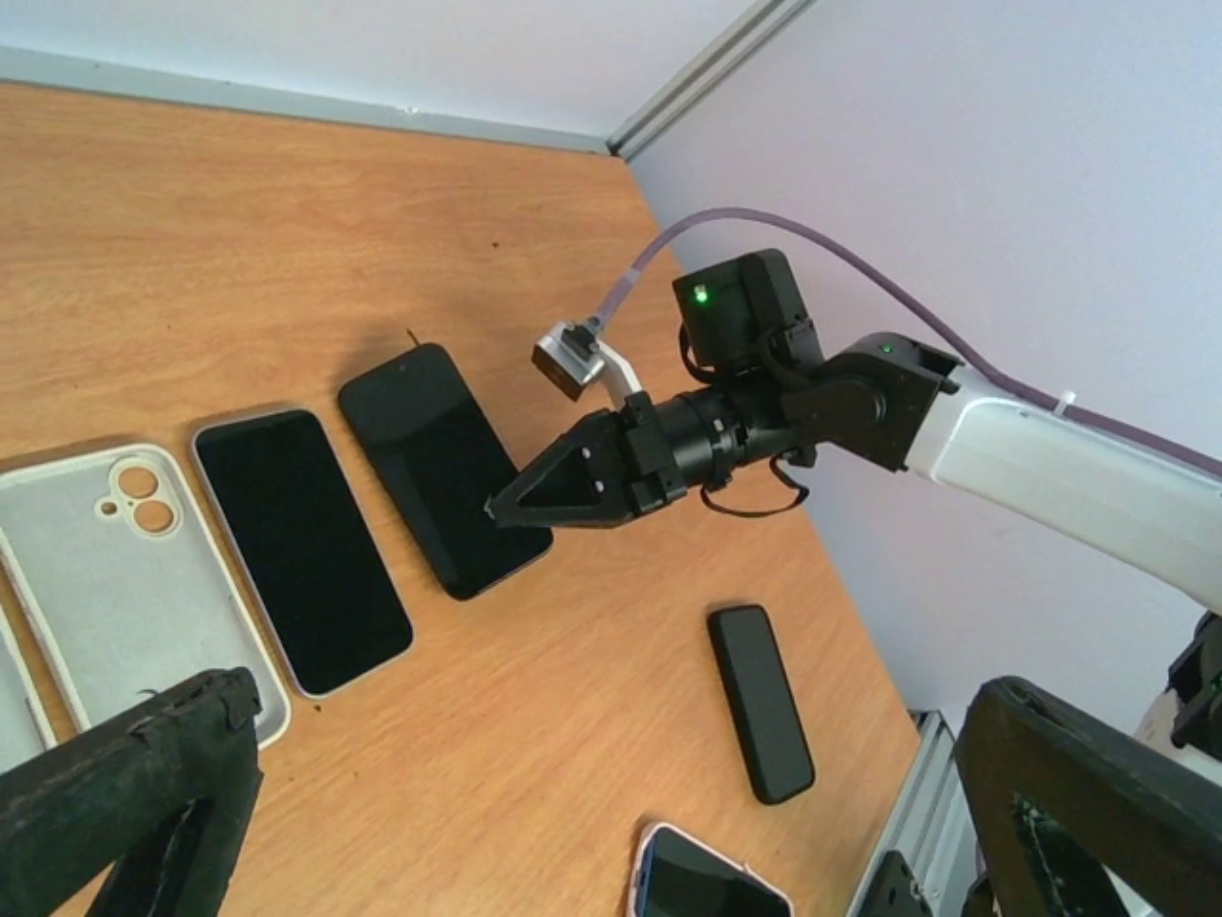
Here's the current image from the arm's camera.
How long do you think the black phone seen at 413,415 is? Use a full sentence. The real-world length of the black phone seen at 413,415 comes to approximately 0.148 metres.
What's the camera's distance to the pale phone case seen at 655,826? Use a full sentence. The image puts the pale phone case seen at 655,826 at a depth of 0.469 metres.
Find the distance between the black phone seen at 413,415 and the camera. Use a full sentence. In this image, the depth of the black phone seen at 413,415 is roughly 0.463 metres.
From this vantage point, how far off is the dark phone seen at 770,734? Use a full sentence. The distance between the lens and the dark phone seen at 770,734 is 0.581 metres.
